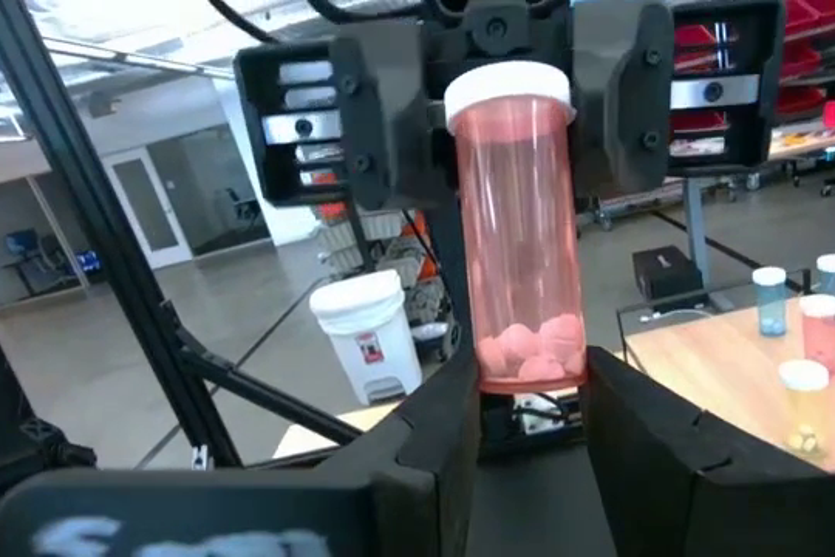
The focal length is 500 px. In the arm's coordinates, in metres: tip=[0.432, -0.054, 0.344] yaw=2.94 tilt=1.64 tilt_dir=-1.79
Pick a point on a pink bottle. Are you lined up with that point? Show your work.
Pink bottle: at (517, 232)
Where the gripper would land, going straight down: (526, 365)
Gap right in the image ~ 0.004 m
Gap up in the image ~ 0.003 m
Image right, in the arm's axes = (cos(yaw), sin(yaw)) = (cos(2.94), sin(2.94)) = (-0.980, 0.200)
Image up, in the arm's axes = (-sin(yaw), cos(yaw)) = (-0.200, -0.980)
Move = gap right * image right + gap up * image up = 0.004 * (-0.980, 0.200) + 0.003 * (-0.200, -0.980) = (-0.005, -0.002) m
Target = tip + move = (0.432, -0.054) + (-0.005, -0.002) = (0.427, -0.056) m
Length of the move = sqrt((-0.005)**2 + (-0.002)**2) = 0.005 m
Lined up (within 0.02 m)? 0.005 < 0.02, so yes
